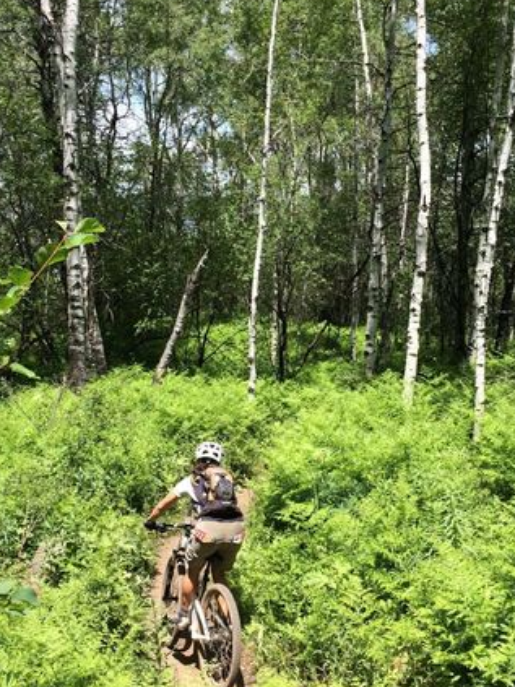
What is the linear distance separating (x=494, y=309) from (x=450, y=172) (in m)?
9.27

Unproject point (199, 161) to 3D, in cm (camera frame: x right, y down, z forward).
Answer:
(-282, -879, 3291)

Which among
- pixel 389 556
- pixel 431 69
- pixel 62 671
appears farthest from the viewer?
pixel 431 69

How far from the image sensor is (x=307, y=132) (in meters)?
21.5

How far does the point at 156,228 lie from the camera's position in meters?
27.8

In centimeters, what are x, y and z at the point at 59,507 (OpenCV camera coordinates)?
(-258, 214, 860)

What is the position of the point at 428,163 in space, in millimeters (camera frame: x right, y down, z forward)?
(3580, -3762, 13999)

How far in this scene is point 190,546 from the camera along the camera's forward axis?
22.4ft

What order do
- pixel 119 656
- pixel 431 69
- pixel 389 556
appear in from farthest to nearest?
1. pixel 431 69
2. pixel 389 556
3. pixel 119 656

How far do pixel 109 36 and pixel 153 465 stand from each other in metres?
20.7

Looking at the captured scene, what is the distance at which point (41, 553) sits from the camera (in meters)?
7.50

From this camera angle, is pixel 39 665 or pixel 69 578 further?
pixel 69 578

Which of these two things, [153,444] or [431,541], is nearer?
[431,541]

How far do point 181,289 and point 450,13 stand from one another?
42.8 ft

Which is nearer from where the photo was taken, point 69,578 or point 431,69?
point 69,578

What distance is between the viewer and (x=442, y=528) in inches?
298

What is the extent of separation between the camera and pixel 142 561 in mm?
8495

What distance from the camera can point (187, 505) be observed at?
36.5ft

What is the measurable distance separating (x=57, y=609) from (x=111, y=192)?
22.4m

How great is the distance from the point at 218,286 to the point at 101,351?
8103 millimetres

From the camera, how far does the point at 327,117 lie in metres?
23.5

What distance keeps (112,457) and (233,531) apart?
446 cm

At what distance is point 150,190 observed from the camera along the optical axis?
29.4 metres
